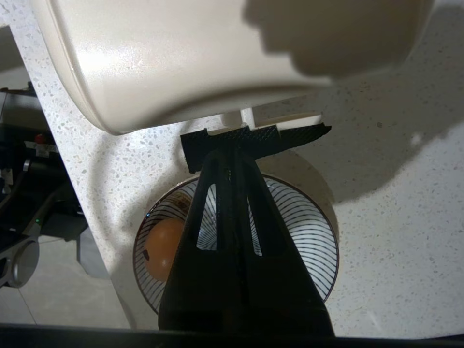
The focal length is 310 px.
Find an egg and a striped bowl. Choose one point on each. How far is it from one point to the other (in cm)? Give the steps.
Egg: pixel (160, 249), depth ≈ 26.1 cm
Striped bowl: pixel (312, 232), depth ≈ 26.0 cm
Offset across the image ≈ 12.8 cm
Depth offset = 26.1 - 26.0 = 0.1 cm
Straight-line distance = sqrt(offset across the image^2 + depth offset^2) = sqrt(12.8^2 + 0.1^2) = 12.8 cm
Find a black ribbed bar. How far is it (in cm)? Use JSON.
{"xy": [298, 135], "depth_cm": 12.5}
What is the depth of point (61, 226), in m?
1.068
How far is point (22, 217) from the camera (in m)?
0.814
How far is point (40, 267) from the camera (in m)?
1.238
